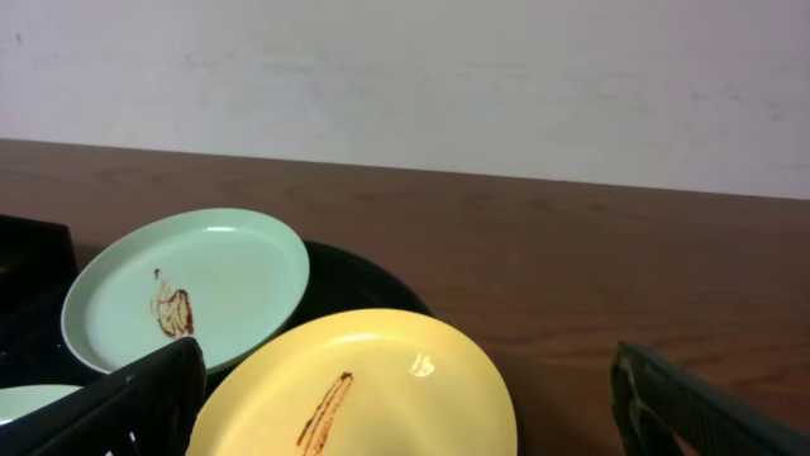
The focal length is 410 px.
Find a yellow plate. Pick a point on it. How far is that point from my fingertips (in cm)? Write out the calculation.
Where the fingertips would meet: pixel (400, 377), depth ≈ 9.5 cm
Yellow plate: pixel (405, 393), depth ≈ 25.7 cm
Forward = object depth − fingertip depth = 25.7 − 9.5 = 16.2 cm
Right of the fingertips ≈ 0.3 cm
Down from the fingertips ≈ 7.0 cm
Straight-line distance = √(forward² + right² + down²) = √(16.2² + 0.3² + 7.0²) = 17.7 cm
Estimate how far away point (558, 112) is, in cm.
53.6
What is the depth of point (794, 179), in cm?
53.9
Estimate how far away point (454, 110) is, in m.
0.549
